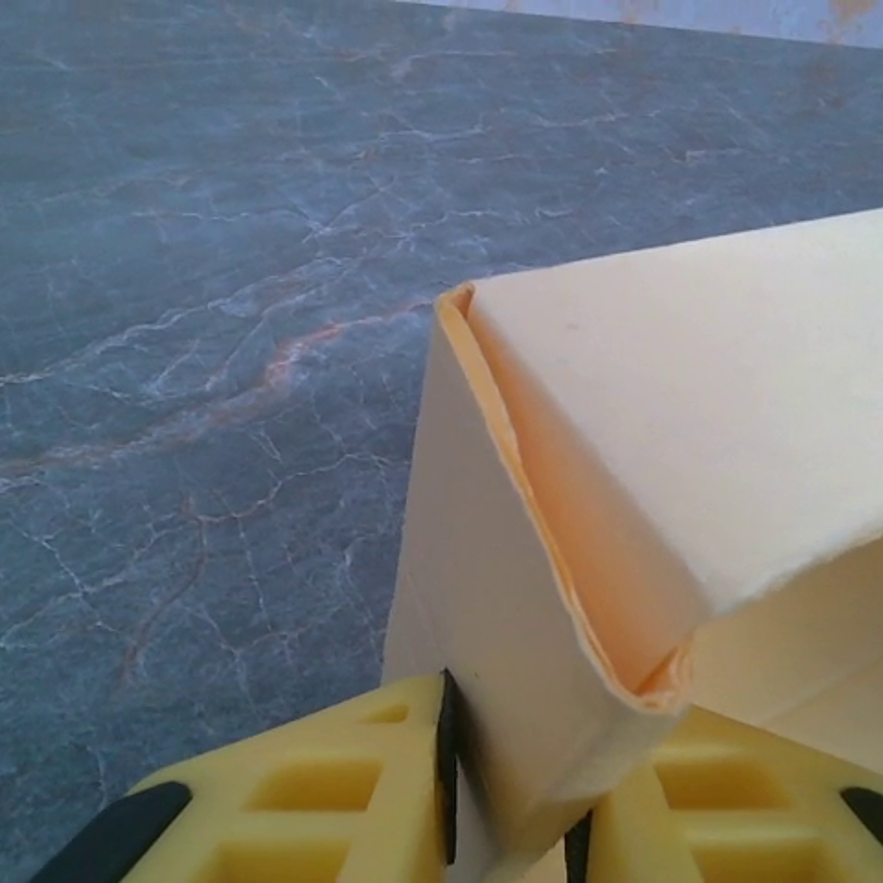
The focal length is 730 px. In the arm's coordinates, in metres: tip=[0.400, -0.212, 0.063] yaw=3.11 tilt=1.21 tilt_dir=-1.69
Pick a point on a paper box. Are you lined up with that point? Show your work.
Paper box: pixel (751, 370)
Spot straight below the gripper: (513, 711)
Offset right in the picture: about 0.012 m
Offset up in the picture: about 0.012 m
Picture right, in the arm's axes = (cos(yaw), sin(yaw)) = (cos(3.11), sin(3.11)) = (-1.000, 0.032)
Picture up, in the arm's axes = (-sin(yaw), cos(yaw)) = (-0.032, -1.000)
Move = offset right * picture right + offset up * picture up = 0.012 * (-1.000, 0.032) + 0.012 * (-0.032, -1.000) = (-0.012, -0.012) m
Target = tip + move = (0.400, -0.212) + (-0.012, -0.012) = (0.388, -0.224) m
Distance to move = sqrt((-0.012)^2 + (-0.012)^2) = 0.017 m
Lined up (within 0.02 m)? 0.017 < 0.02, so yes
